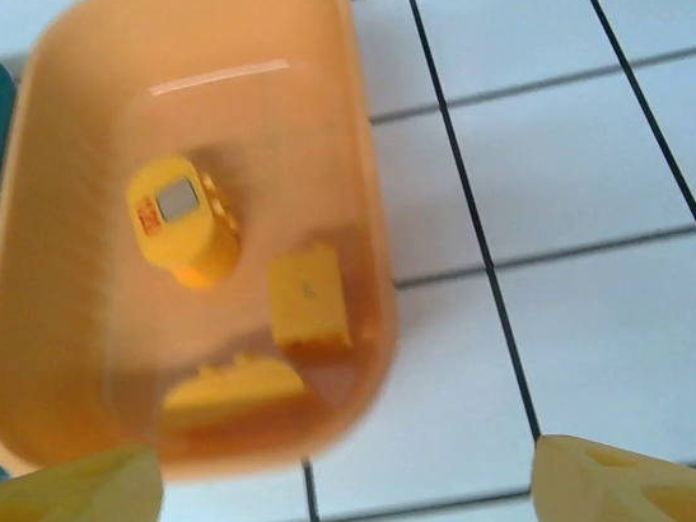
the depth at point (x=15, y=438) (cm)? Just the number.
17.9
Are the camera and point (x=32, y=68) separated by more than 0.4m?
No
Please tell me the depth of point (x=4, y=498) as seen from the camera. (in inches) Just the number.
2.7
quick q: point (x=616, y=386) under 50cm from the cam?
Yes
